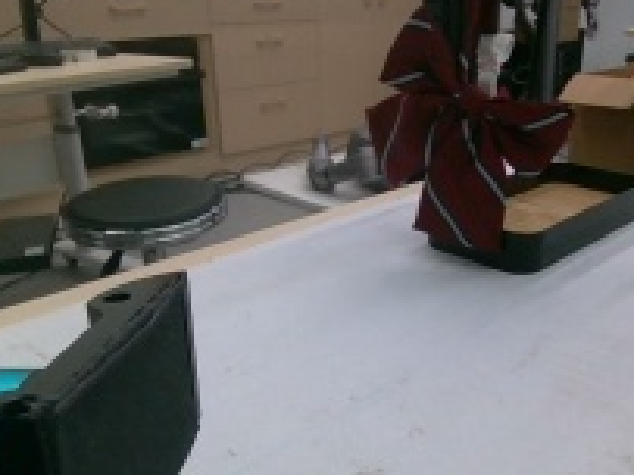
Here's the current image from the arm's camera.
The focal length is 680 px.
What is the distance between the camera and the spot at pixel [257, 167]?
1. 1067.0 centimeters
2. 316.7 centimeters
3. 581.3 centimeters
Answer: 2
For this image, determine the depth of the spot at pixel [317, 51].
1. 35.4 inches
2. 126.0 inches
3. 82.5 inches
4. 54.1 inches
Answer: 2
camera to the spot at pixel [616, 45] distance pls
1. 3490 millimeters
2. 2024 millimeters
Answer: 1
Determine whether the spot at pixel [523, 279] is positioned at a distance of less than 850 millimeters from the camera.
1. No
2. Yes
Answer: 2
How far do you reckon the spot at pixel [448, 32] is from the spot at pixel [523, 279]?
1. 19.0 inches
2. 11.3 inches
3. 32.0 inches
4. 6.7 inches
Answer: 4
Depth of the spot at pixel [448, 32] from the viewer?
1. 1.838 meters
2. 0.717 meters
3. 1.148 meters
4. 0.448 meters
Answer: 4
